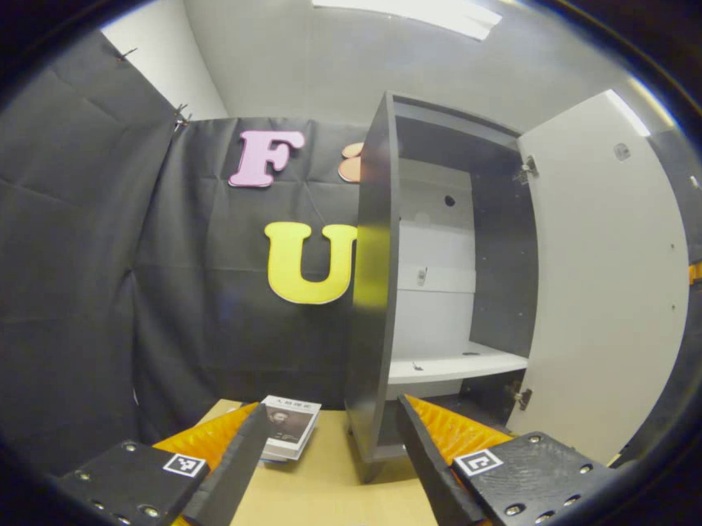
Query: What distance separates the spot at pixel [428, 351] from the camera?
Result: 28.9in, roughly.
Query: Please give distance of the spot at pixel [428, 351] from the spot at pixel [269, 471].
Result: About 23.5in.
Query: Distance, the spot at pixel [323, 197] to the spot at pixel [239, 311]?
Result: They're about 23.3in apart.
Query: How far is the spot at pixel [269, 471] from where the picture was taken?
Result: Around 16.2in.
